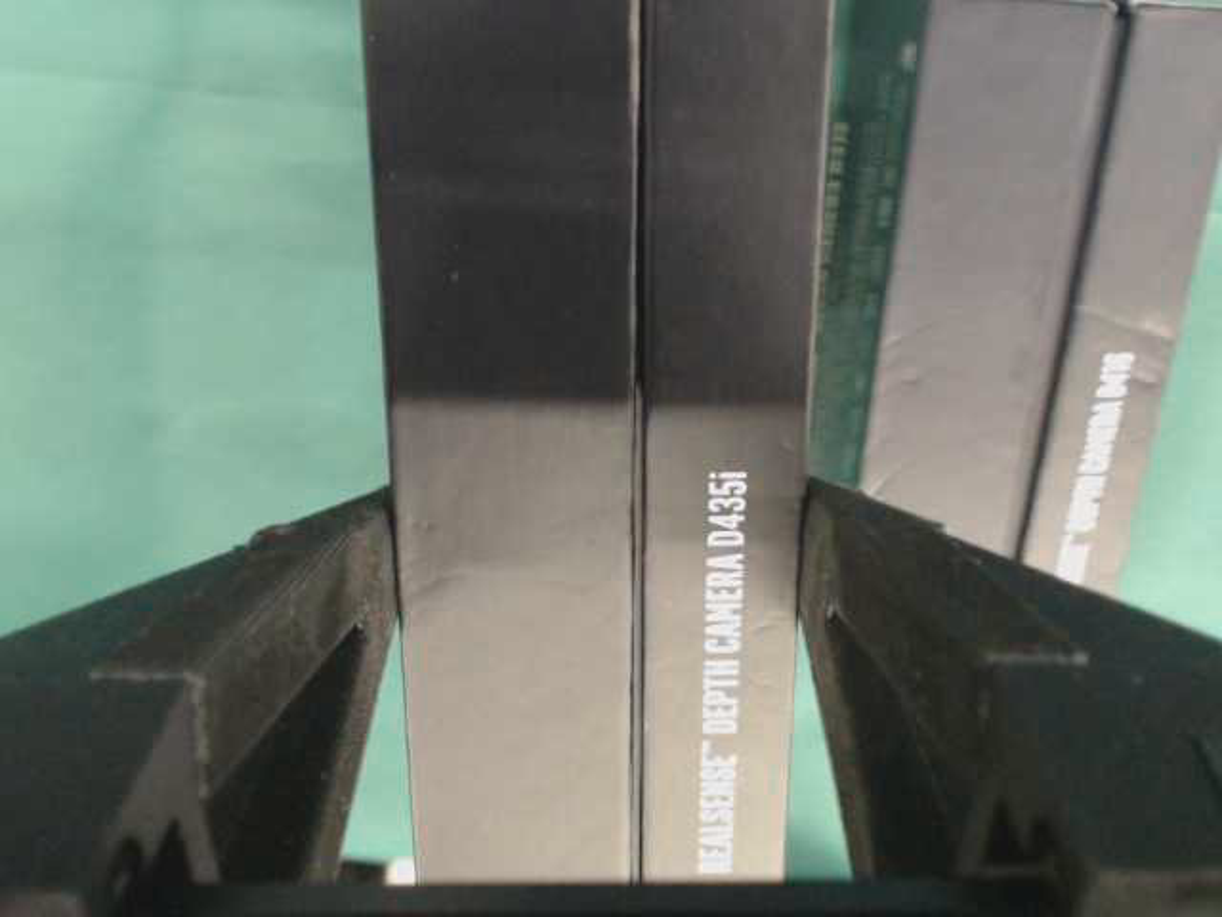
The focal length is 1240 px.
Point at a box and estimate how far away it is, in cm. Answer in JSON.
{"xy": [503, 104], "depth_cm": 11.4}
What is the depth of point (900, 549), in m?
0.122
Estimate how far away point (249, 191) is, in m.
0.313
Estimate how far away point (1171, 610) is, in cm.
34.9
